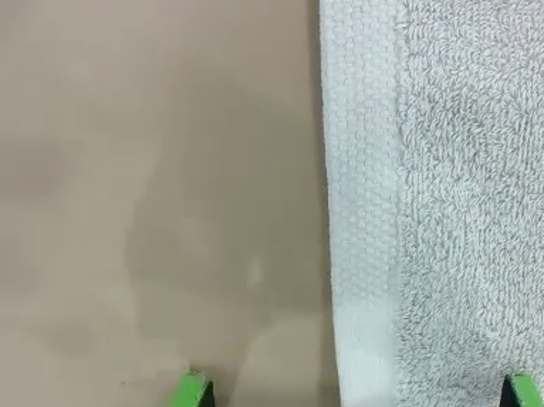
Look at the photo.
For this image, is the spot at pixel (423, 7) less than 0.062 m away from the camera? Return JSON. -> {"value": false}
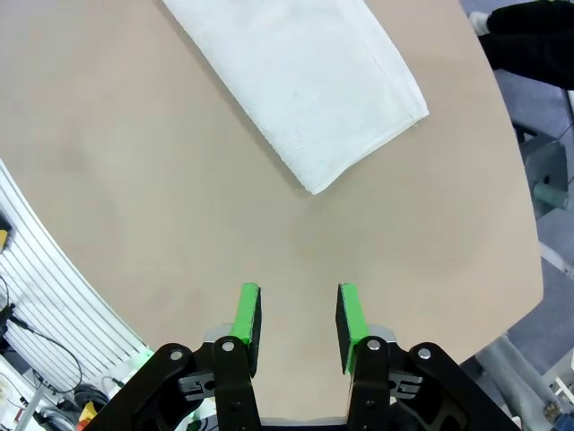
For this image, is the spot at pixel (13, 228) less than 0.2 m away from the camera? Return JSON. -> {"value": false}
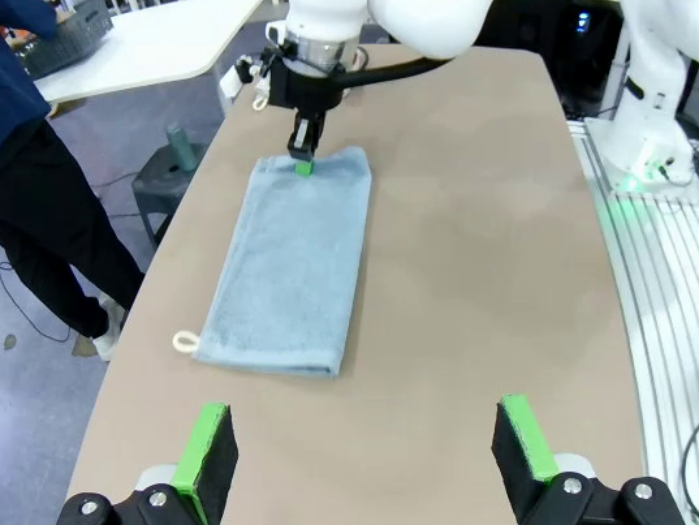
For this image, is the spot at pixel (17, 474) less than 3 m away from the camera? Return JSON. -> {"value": true}
